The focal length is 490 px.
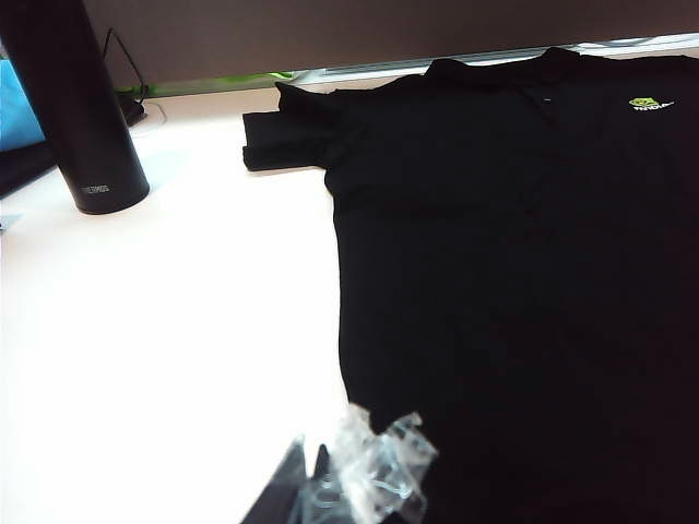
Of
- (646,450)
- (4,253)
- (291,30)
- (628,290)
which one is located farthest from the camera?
(291,30)

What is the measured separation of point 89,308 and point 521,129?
0.411m

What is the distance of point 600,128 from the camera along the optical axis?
1.562 feet

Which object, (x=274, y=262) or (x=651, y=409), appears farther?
(x=274, y=262)

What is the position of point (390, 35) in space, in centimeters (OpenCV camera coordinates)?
(4.3, -31.0, 67.6)

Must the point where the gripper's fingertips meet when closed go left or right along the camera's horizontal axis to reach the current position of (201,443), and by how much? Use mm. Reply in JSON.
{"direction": "left", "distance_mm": 67}

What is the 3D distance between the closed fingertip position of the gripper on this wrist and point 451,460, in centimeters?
14.4

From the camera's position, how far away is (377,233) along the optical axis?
0.369 meters

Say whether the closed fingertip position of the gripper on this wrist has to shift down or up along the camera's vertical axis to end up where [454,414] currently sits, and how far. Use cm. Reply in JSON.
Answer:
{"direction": "down", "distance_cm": 3.4}

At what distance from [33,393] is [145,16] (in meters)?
0.561

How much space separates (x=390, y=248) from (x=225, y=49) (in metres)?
0.485

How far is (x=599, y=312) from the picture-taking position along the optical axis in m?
0.283

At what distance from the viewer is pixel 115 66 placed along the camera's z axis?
27.52 inches

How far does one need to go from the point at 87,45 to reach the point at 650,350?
44.0 cm

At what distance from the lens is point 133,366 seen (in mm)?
288

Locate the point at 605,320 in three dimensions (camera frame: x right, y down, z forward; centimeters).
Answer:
(13.7, 3.2, 27.7)

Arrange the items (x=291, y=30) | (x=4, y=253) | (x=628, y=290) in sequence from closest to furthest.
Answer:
1. (x=628, y=290)
2. (x=4, y=253)
3. (x=291, y=30)

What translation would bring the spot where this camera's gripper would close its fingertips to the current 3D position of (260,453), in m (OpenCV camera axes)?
(-0.037, 0.052, 0.140)

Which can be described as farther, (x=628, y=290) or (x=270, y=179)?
(x=270, y=179)

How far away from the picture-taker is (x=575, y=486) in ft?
0.675

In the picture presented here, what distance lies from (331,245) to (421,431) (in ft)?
0.572

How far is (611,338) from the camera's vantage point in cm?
26.6

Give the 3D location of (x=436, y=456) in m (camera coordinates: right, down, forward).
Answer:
(0.035, 0.087, 0.222)

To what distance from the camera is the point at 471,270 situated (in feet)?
1.058

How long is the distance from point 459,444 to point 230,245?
235 millimetres

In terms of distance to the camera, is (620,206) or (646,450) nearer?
(646,450)

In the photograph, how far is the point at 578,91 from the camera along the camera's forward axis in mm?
564
